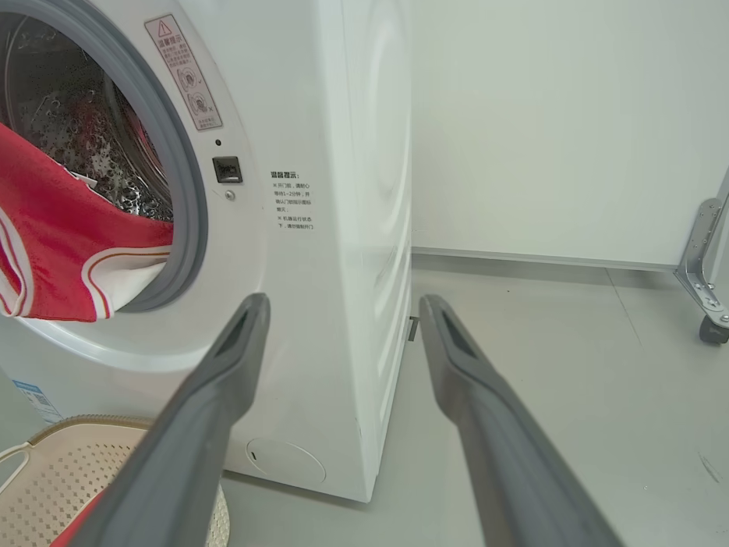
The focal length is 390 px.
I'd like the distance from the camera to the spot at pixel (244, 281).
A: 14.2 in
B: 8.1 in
A
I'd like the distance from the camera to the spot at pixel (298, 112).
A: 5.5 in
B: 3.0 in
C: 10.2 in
C
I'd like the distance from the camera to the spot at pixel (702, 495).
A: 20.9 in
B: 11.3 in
A
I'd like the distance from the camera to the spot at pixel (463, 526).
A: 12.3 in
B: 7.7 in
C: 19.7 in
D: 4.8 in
C
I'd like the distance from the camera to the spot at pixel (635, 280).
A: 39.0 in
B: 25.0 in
A
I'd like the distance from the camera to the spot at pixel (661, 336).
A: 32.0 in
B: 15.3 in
A
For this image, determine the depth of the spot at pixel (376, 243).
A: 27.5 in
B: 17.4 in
B
